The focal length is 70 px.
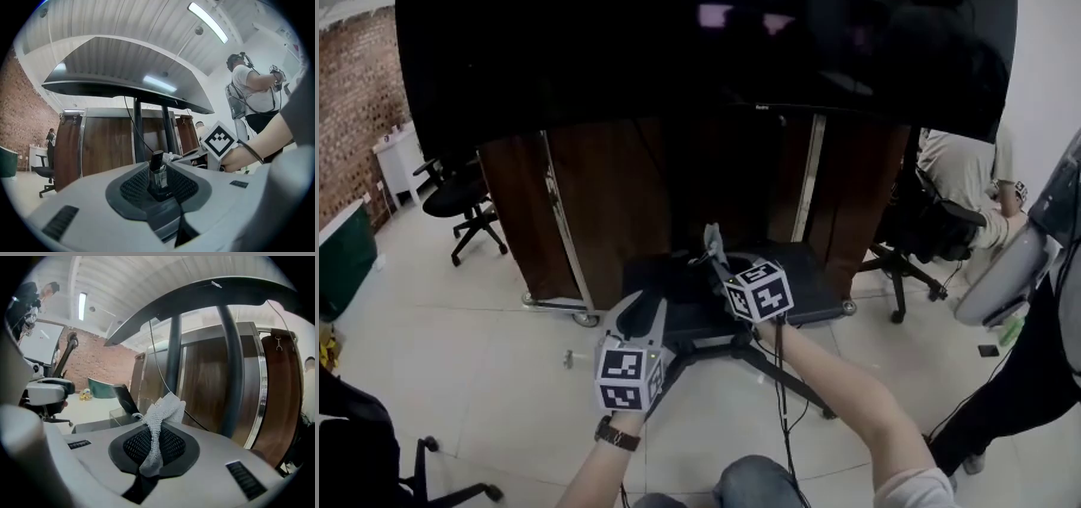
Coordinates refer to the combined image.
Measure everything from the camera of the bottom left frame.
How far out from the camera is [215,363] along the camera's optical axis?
11.15 inches

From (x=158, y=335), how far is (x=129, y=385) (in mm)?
2925

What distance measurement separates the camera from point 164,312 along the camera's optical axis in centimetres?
19.8

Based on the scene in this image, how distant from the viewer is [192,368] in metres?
0.355

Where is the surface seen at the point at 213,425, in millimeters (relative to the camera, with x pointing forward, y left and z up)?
(243, -246, -195)

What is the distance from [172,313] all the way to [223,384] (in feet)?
1.122

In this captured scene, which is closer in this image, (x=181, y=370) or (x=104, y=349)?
(x=181, y=370)

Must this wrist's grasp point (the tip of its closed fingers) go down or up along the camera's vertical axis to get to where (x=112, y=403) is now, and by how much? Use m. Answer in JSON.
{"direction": "down", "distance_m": 0.728}

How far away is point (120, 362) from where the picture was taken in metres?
3.487

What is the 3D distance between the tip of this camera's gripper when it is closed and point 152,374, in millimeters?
539

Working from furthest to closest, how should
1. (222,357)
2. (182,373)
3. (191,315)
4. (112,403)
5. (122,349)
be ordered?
1. (122,349)
2. (112,403)
3. (191,315)
4. (182,373)
5. (222,357)

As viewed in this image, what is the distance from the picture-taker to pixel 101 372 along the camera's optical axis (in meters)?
2.870

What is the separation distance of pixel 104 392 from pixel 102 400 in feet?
1.177

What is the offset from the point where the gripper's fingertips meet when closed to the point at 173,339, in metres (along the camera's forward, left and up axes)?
(0.160, -0.073, 0.215)

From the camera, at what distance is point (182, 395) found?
14.59 inches

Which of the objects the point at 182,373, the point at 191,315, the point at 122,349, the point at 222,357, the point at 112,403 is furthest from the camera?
the point at 122,349

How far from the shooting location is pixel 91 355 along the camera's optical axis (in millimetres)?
2475

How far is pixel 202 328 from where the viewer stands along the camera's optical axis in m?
0.335

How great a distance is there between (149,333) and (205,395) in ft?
10.958

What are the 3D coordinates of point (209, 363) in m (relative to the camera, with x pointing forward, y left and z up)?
(0.302, -0.248, 0.080)

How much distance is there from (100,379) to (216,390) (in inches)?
150.51

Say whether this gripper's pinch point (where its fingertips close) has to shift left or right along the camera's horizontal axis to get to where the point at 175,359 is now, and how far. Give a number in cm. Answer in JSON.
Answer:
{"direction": "right", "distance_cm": 7.4}

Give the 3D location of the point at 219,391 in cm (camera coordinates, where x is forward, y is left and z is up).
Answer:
(25.7, -26.4, -4.7)

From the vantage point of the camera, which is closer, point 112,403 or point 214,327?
point 214,327

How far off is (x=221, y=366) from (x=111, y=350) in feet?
13.131

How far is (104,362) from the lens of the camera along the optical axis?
9.643ft

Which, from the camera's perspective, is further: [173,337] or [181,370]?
[181,370]
